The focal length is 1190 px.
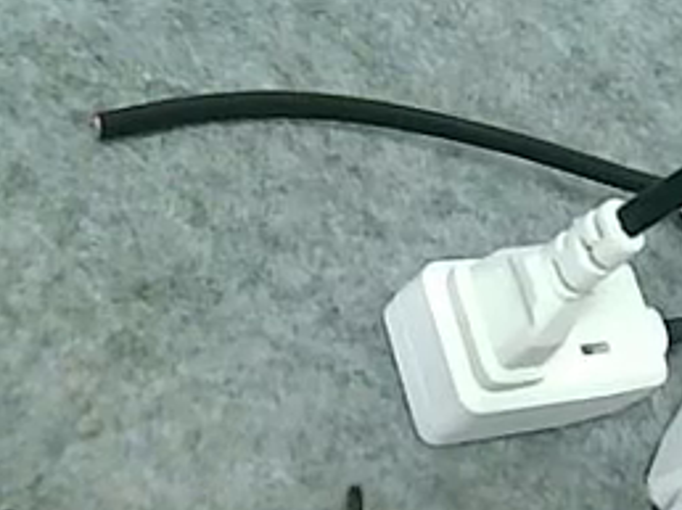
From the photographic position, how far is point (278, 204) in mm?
227

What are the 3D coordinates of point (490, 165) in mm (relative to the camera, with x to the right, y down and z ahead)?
(32, -19, 255)

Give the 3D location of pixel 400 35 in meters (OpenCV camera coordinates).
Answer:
(0.013, -0.047, 0.261)

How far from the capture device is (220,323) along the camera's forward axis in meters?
0.211

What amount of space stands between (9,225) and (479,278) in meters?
0.078

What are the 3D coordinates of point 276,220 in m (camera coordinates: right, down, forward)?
(-0.012, -0.006, 0.225)

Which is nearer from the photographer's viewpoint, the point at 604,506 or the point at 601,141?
the point at 604,506

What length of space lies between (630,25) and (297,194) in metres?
0.115

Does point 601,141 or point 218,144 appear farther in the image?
point 601,141

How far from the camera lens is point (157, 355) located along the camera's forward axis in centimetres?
20.3

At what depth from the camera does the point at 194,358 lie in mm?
205

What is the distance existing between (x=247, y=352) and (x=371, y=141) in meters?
0.058

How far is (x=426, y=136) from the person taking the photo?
0.251 metres

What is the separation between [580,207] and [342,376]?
0.077 metres

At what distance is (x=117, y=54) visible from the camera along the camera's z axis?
0.229m

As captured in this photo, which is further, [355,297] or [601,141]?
[601,141]

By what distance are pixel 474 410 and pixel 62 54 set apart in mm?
98

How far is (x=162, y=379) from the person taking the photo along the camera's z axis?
201 mm

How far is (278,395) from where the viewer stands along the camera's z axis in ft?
0.683

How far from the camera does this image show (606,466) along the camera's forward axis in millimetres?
230

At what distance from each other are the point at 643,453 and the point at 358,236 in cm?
7.3
